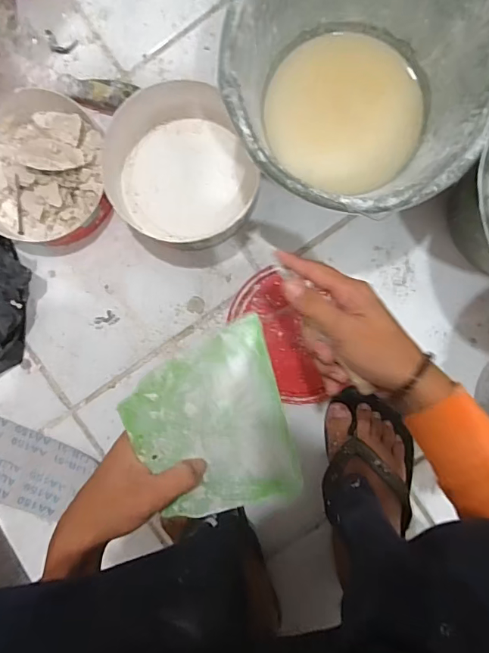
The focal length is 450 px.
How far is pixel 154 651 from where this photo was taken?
0.24 m

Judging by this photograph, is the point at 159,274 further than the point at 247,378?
Yes

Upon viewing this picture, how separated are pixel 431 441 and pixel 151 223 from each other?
400 mm

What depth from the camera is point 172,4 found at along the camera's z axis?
549 millimetres

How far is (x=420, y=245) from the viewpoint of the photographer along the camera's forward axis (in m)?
0.56

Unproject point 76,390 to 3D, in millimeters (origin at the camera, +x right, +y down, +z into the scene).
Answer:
(-220, 83, 583)

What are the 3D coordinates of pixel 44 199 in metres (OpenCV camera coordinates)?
(-0.244, -0.155, 0.546)

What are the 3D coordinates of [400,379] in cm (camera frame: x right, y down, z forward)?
(11.7, 3.9, 33.6)

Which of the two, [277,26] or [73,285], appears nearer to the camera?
[277,26]

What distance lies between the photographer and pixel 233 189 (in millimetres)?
552

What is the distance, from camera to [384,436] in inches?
21.25

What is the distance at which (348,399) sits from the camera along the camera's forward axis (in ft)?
1.82

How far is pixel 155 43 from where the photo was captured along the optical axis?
21.71 inches

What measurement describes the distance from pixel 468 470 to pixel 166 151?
47.1 centimetres

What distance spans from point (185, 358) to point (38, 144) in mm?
369

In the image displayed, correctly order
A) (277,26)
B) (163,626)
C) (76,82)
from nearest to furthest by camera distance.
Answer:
(163,626), (277,26), (76,82)

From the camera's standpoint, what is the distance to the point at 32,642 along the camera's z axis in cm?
19.7

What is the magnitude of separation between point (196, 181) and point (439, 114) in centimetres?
28.1

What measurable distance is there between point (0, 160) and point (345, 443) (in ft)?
1.81

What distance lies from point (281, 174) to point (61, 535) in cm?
34.5

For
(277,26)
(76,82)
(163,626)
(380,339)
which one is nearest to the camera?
(163,626)

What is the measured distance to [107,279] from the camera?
0.57 m

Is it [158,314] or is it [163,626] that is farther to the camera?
[158,314]
